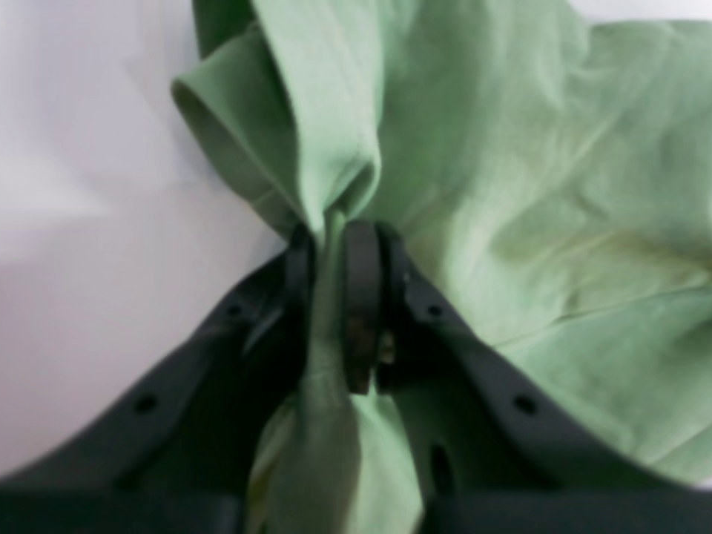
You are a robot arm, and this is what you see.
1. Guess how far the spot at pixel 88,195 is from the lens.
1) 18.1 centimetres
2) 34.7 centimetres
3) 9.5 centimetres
3
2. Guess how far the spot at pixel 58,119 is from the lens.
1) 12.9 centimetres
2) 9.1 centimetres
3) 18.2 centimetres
2
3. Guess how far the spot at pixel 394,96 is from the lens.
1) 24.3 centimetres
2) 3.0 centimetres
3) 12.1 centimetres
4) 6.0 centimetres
3
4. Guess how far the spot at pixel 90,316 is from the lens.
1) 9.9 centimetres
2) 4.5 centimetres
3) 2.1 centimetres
1
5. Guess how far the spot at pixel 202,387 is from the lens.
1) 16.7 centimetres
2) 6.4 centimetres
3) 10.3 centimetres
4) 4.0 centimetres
2
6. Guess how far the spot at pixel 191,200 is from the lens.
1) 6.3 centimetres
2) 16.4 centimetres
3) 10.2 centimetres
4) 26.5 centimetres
3
